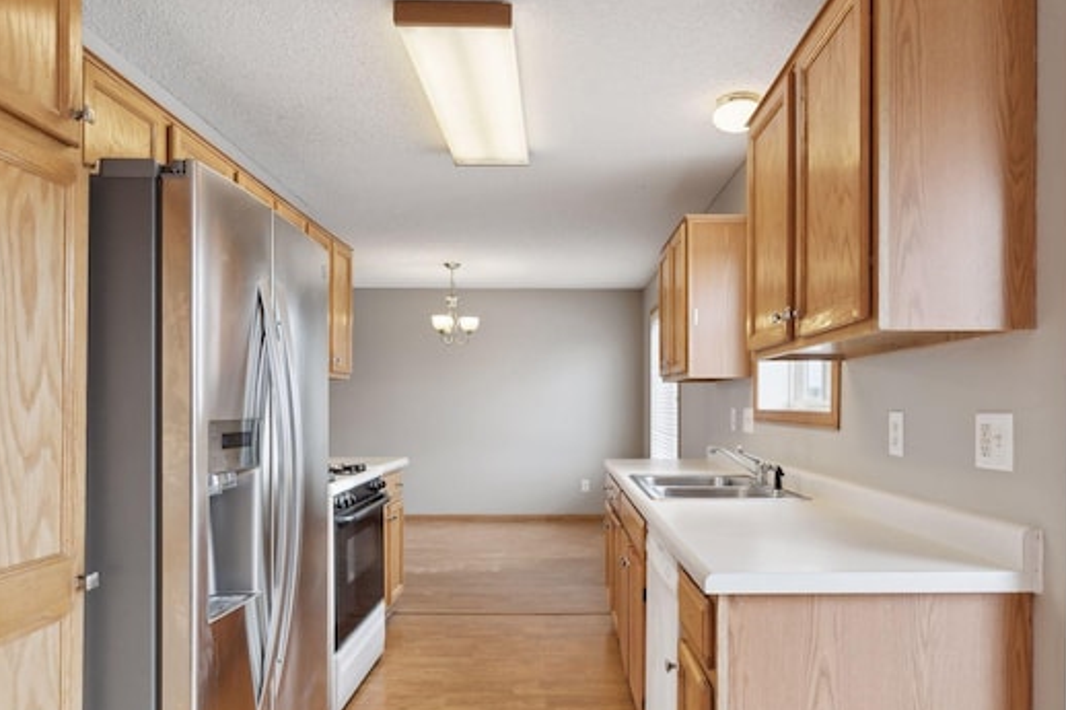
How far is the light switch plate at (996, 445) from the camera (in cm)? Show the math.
Opposite edges: (994, 412), (994, 470)
Physical size ~ 11.8 cm
Apparent size = 470 - 412 = 58 px
Focal length ~ 700 px
Distance from the camera = focal length * physical size / apparent size = 700 * 11.8 / 58 = 142.4 cm
